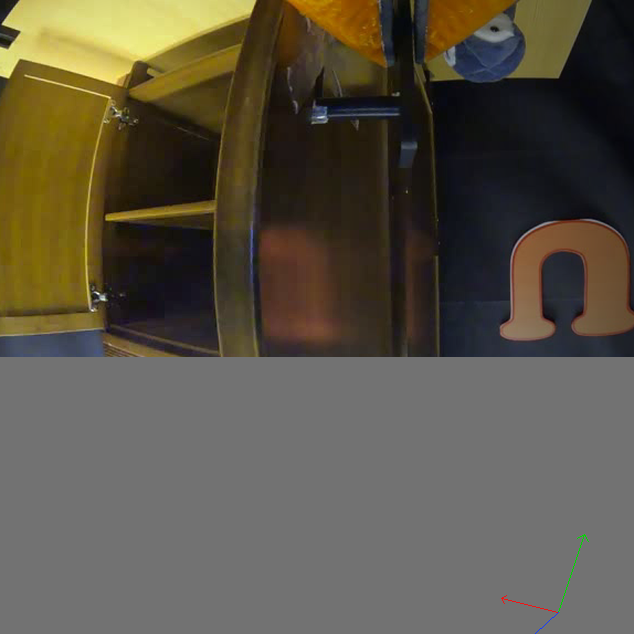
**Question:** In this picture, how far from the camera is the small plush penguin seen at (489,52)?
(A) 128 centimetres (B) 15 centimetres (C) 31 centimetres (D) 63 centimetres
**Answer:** C

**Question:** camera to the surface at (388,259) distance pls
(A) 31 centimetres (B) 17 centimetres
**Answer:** A

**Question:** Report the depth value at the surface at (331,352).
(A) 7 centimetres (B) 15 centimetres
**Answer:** B

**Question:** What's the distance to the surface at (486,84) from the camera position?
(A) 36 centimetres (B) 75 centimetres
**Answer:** B

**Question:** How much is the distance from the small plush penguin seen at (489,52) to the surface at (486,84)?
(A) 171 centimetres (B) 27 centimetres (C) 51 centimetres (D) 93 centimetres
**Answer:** C

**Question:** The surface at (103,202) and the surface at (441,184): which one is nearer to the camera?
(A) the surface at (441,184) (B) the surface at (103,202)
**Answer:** B

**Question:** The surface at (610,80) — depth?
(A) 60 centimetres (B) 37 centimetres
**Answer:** A

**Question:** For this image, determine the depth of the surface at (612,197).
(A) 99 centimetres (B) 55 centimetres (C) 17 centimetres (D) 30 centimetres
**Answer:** B

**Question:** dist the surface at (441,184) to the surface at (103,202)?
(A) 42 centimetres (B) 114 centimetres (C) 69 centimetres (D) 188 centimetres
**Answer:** C

